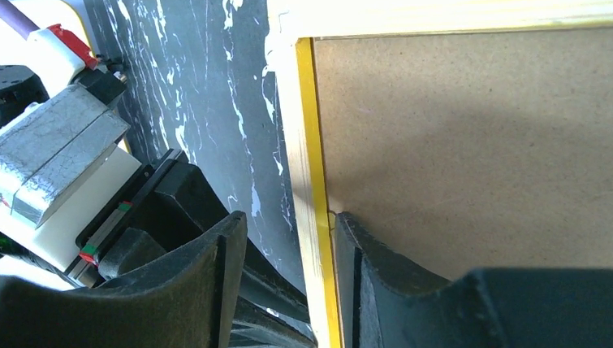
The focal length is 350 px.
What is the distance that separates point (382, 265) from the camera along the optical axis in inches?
3.35

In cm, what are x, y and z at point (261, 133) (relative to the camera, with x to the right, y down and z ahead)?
(-2.6, -2.3, 20.5)

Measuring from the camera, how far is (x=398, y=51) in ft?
0.341

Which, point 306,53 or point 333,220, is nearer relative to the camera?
point 306,53

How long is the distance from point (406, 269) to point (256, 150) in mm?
151

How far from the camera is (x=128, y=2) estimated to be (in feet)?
1.029

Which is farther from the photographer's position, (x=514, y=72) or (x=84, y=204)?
(x=84, y=204)

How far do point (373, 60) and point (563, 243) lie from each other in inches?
2.85

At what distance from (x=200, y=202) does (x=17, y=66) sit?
12.3cm

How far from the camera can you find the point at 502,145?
0.293ft

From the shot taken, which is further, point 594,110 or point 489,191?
point 489,191

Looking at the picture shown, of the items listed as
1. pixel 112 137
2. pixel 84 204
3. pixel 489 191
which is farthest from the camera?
pixel 84 204

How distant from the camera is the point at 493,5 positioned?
0.074 meters

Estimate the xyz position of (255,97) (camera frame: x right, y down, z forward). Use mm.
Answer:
(-29, -43, 198)

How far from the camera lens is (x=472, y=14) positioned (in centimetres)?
7.8

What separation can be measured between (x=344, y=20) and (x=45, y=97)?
16.3cm

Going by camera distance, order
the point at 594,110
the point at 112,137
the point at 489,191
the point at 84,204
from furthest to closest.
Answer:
the point at 84,204, the point at 112,137, the point at 489,191, the point at 594,110

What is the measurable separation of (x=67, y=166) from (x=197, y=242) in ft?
0.162

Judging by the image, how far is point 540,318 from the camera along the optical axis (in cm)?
3.1

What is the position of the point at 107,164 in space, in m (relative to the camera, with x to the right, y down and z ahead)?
(-0.090, -0.004, 0.158)

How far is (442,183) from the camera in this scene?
4.22 inches

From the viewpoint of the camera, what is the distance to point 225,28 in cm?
19.7

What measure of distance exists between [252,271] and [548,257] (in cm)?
14.1
